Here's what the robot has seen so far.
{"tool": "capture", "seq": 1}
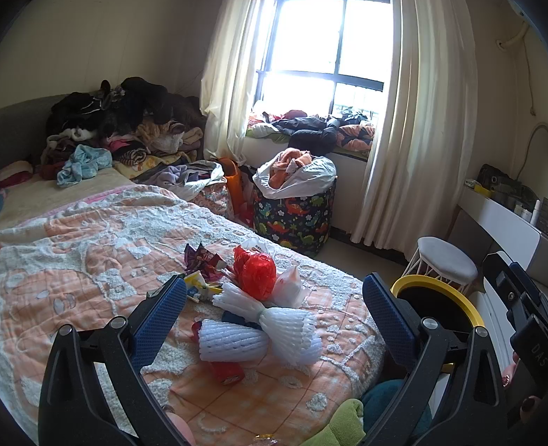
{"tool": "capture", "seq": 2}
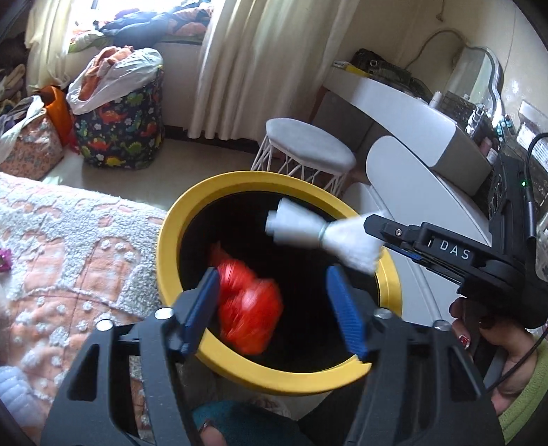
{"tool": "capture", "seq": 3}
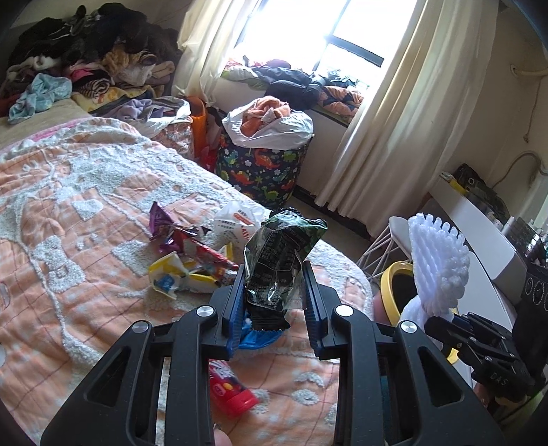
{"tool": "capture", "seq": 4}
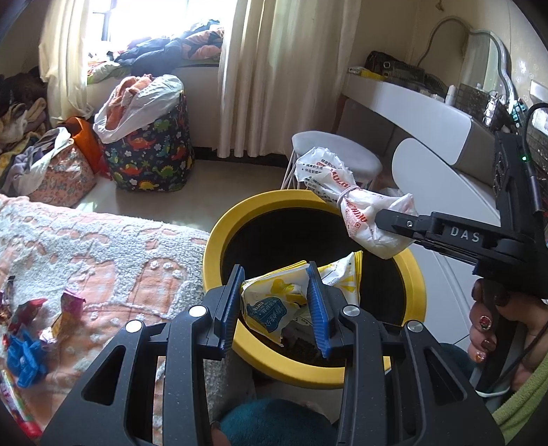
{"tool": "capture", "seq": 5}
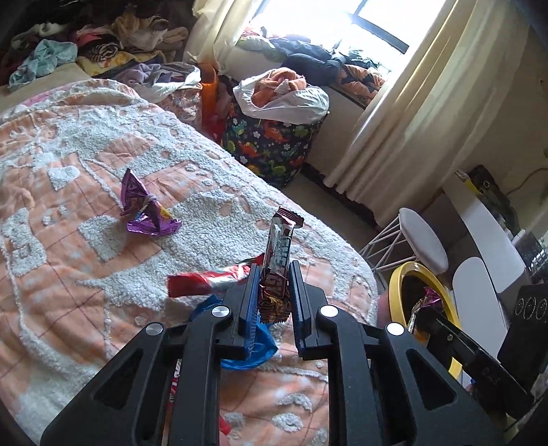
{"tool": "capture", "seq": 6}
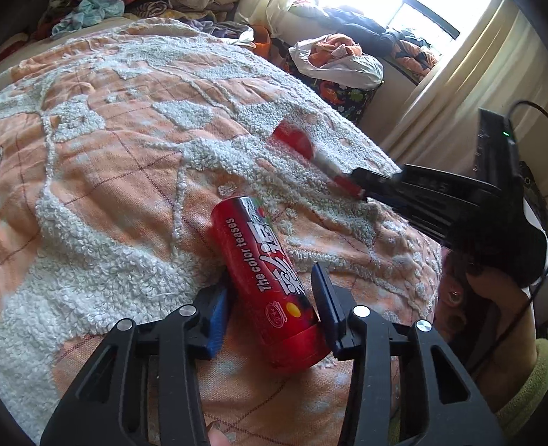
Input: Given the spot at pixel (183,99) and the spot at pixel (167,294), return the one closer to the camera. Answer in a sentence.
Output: Depth-wise, of the spot at pixel (183,99) and the spot at pixel (167,294), the nearer is the spot at pixel (167,294).
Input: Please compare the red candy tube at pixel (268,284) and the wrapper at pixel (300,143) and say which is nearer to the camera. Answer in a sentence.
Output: Weighing the red candy tube at pixel (268,284) against the wrapper at pixel (300,143) for camera distance, the nearer is the red candy tube.
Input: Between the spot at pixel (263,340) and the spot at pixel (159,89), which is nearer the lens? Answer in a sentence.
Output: Out of the spot at pixel (159,89) and the spot at pixel (263,340), closest to the camera is the spot at pixel (263,340).
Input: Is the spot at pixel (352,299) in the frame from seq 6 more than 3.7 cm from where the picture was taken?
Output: Yes.
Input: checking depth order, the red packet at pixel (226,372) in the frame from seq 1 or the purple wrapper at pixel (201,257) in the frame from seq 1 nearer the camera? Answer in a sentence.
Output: Of the purple wrapper at pixel (201,257) in the frame from seq 1 and the red packet at pixel (226,372) in the frame from seq 1, the one nearer the lens is the red packet.
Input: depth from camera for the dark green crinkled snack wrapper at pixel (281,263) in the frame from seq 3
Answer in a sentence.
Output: The distance from the camera to the dark green crinkled snack wrapper at pixel (281,263) in the frame from seq 3 is 11.1 cm.
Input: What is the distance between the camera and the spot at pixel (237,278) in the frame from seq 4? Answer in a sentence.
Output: The spot at pixel (237,278) in the frame from seq 4 is at a depth of 10.5 cm.
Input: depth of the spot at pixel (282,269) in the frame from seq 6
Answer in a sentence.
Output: The spot at pixel (282,269) in the frame from seq 6 sits 9.4 cm from the camera.
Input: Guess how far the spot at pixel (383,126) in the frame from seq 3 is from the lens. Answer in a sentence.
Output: The range from the camera to the spot at pixel (383,126) in the frame from seq 3 is 106.8 cm.
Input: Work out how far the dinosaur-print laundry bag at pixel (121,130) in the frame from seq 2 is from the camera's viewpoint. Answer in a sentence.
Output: The picture puts the dinosaur-print laundry bag at pixel (121,130) in the frame from seq 2 at a depth of 73.1 cm.
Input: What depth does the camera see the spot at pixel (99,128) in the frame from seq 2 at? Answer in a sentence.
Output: The distance between the lens and the spot at pixel (99,128) in the frame from seq 2 is 67.1 cm.
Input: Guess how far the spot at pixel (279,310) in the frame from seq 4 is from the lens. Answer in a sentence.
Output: The spot at pixel (279,310) in the frame from seq 4 appears at a camera distance of 11.1 cm.
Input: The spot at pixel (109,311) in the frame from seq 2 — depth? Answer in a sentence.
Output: The camera sees the spot at pixel (109,311) in the frame from seq 2 at a depth of 13.0 cm.
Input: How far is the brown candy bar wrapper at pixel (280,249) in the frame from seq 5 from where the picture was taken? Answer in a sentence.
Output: Seen from the camera, the brown candy bar wrapper at pixel (280,249) in the frame from seq 5 lies at a depth of 12.5 cm.
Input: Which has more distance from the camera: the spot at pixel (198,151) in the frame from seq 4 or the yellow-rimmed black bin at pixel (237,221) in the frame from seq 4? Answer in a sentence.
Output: Between the yellow-rimmed black bin at pixel (237,221) in the frame from seq 4 and the spot at pixel (198,151) in the frame from seq 4, the greater distance from the camera belongs to the spot at pixel (198,151) in the frame from seq 4.
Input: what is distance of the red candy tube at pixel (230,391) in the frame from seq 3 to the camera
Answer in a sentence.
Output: The red candy tube at pixel (230,391) in the frame from seq 3 sits 13.1 cm from the camera.
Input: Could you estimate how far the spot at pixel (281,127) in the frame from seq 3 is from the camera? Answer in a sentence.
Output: The spot at pixel (281,127) in the frame from seq 3 appears at a camera distance of 100.7 cm.
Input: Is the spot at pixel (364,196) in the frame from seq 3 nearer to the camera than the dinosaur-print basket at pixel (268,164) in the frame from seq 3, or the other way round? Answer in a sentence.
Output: The dinosaur-print basket at pixel (268,164) in the frame from seq 3 and the spot at pixel (364,196) in the frame from seq 3 differ in depth, and the closer of them is the dinosaur-print basket at pixel (268,164) in the frame from seq 3.
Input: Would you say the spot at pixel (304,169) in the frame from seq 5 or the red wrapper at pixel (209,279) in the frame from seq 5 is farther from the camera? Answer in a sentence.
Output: Given the spot at pixel (304,169) in the frame from seq 5 and the red wrapper at pixel (209,279) in the frame from seq 5, the farther one from the lens is the spot at pixel (304,169) in the frame from seq 5.
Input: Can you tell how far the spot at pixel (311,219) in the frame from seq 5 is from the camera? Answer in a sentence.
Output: The spot at pixel (311,219) in the frame from seq 5 appears at a camera distance of 35.3 cm.
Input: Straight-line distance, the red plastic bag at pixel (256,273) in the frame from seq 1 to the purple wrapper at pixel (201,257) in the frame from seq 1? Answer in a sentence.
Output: A straight line from the red plastic bag at pixel (256,273) in the frame from seq 1 to the purple wrapper at pixel (201,257) in the frame from seq 1 would be 12.2 cm long.
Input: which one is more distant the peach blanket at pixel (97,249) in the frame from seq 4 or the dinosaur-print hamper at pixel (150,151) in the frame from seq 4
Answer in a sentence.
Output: Of the peach blanket at pixel (97,249) in the frame from seq 4 and the dinosaur-print hamper at pixel (150,151) in the frame from seq 4, the one sitting further away is the dinosaur-print hamper.
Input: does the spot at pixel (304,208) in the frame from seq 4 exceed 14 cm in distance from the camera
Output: Yes.
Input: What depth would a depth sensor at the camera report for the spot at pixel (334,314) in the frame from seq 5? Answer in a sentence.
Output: The estimated depth of the spot at pixel (334,314) in the frame from seq 5 from the camera is 7.7 cm.
